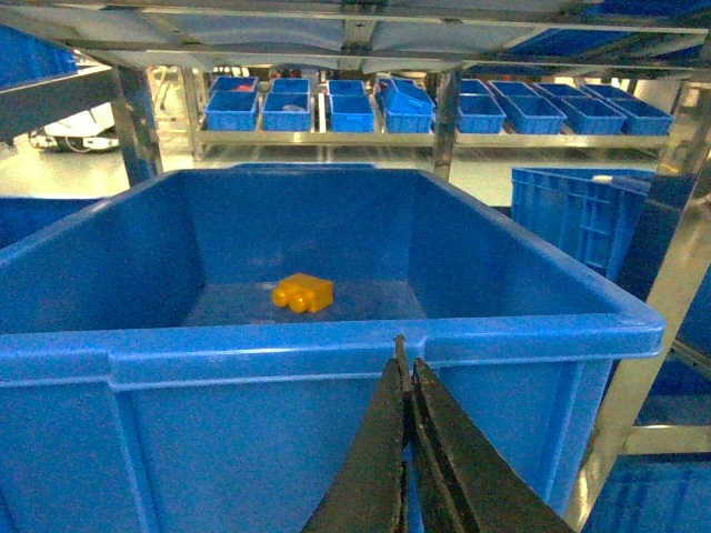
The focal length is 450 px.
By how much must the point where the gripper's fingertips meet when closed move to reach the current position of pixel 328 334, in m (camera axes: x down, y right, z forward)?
(0.001, -0.023, 0.079)

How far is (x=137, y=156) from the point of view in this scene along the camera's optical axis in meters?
0.99

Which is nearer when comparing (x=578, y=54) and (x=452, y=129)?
(x=578, y=54)

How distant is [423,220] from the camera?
586 mm

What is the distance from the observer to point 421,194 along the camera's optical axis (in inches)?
23.70

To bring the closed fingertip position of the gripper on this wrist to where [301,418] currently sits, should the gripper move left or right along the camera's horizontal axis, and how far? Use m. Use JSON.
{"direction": "left", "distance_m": 0.036}

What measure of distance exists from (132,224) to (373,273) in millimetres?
338

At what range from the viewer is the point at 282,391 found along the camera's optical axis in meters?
0.18

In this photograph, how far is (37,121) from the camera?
670mm

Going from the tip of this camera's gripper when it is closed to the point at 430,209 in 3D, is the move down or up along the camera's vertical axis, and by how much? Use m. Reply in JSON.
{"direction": "up", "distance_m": 0.106}

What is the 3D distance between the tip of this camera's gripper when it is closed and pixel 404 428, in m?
0.01

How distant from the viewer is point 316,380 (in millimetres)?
183

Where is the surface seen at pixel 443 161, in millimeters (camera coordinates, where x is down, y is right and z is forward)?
(-263, 180, 1029)

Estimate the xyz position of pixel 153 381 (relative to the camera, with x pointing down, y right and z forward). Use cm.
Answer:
(4.0, -8.0, 16.9)

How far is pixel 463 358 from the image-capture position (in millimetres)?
187

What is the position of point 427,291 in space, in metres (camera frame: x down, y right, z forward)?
(0.020, 0.078, 0.565)

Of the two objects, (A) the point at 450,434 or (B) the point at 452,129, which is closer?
(A) the point at 450,434

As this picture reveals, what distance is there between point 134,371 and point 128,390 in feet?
0.06

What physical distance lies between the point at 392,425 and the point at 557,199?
878 millimetres

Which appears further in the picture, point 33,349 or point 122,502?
point 122,502

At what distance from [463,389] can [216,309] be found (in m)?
0.46

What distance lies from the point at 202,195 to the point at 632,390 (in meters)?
0.56

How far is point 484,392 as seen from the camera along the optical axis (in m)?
0.20

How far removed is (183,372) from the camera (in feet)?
0.55

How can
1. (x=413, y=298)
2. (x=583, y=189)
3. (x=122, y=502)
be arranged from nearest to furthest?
(x=122, y=502) → (x=413, y=298) → (x=583, y=189)

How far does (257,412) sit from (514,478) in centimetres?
14.1

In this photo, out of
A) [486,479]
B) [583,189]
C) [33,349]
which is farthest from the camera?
[583,189]
